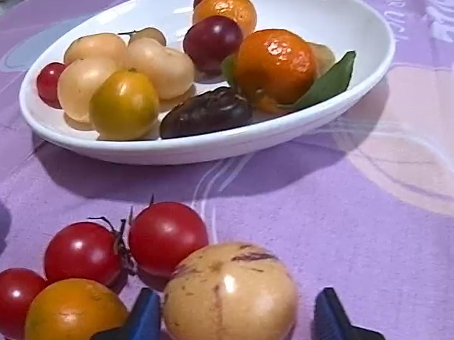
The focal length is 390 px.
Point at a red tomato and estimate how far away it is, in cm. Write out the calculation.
Location: (166, 232)
Endpoints: (136, 260), (194, 211)
Span in the image = sqrt((194 - 136)^2 + (260 - 211)^2) = 76 px
True span: about 3.0 cm
Distance = focal length * true span / span in the image = 390 * 3.0 / 76 = 15.4 cm
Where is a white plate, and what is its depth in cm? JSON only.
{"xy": [327, 17], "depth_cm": 27.9}
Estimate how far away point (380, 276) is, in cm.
14.8
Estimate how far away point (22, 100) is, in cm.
21.6
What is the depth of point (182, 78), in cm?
22.1
